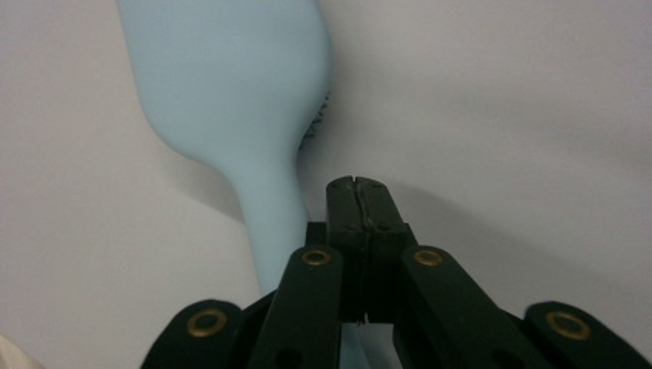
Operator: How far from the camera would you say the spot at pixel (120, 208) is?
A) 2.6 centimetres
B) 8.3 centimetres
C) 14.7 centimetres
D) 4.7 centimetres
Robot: C
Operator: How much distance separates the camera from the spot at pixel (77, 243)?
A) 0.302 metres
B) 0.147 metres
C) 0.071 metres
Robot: B
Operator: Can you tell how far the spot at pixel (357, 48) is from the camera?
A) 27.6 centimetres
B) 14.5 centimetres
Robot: B
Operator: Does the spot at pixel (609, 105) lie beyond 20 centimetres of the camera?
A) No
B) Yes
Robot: A
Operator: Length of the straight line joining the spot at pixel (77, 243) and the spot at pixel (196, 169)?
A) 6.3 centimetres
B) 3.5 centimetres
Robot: A
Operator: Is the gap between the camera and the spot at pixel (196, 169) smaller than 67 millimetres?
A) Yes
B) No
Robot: B
